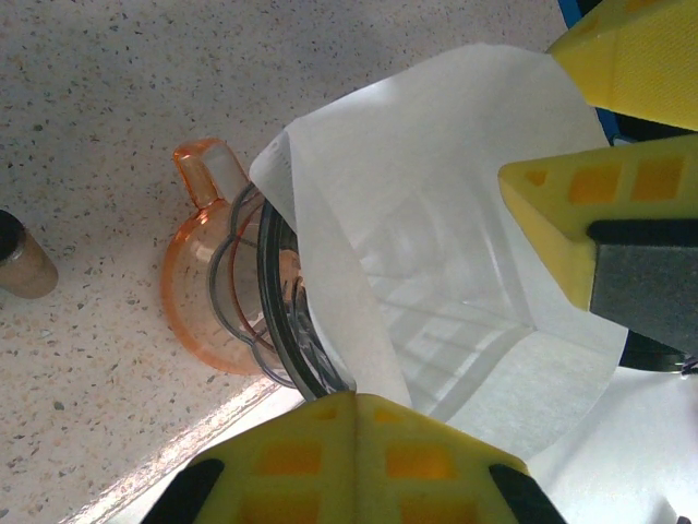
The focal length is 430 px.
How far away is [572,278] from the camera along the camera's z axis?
0.096 m

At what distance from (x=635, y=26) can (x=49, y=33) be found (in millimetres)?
258

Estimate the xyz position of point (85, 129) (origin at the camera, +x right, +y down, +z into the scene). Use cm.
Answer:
(-13.8, -6.9, 22.1)

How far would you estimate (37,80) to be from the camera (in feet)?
0.693

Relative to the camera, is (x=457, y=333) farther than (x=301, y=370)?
Yes

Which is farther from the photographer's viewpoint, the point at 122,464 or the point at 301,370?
the point at 122,464

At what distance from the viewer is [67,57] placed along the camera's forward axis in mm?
219

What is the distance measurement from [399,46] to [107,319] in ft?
0.970

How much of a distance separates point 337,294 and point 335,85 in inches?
9.63

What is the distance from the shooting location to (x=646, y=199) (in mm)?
81

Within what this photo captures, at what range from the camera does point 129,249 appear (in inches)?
8.95

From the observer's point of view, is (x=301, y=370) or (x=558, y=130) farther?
(x=558, y=130)

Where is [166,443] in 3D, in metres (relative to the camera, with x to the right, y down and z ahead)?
(-0.099, 0.099, 0.229)

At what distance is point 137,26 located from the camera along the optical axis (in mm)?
239

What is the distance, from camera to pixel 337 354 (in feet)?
0.343

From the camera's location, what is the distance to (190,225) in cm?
23.5

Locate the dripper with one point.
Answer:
(202, 295)

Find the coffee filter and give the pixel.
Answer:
(436, 218)

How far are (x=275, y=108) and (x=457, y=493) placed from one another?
0.882 ft
